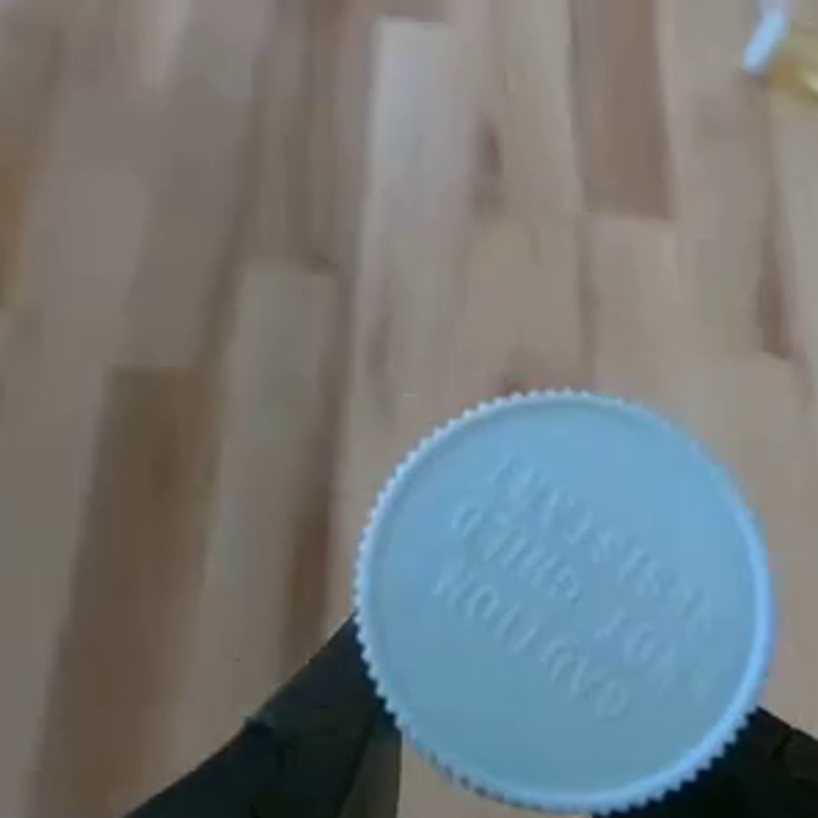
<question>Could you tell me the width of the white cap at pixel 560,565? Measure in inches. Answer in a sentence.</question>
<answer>The real width of the white cap at pixel 560,565 is roughly 1.1 in.</answer>
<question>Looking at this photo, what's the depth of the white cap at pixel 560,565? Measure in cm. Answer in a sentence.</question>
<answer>The camera is separated from the white cap at pixel 560,565 by 6.2 cm.</answer>
